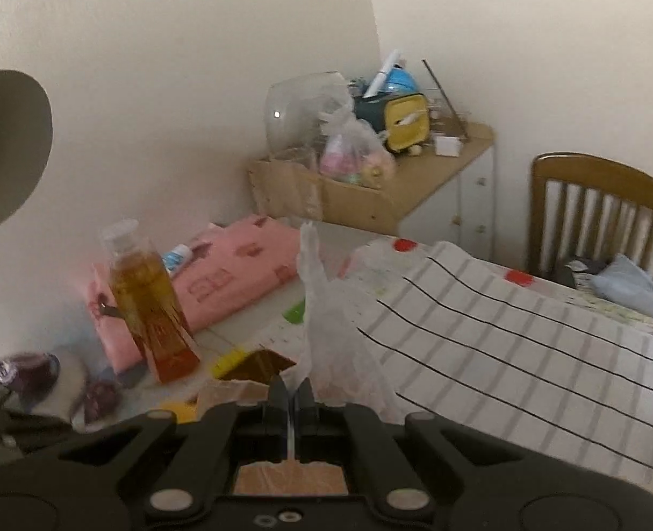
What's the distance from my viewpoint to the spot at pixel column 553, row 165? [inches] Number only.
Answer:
35.8
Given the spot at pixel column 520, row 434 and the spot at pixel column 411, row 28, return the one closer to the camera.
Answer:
spot at pixel column 520, row 434
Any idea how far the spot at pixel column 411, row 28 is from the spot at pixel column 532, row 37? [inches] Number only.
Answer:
14.4
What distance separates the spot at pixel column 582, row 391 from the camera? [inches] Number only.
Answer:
13.2
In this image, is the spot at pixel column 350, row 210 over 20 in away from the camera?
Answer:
Yes
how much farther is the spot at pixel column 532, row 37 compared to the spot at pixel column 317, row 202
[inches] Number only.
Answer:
4.7
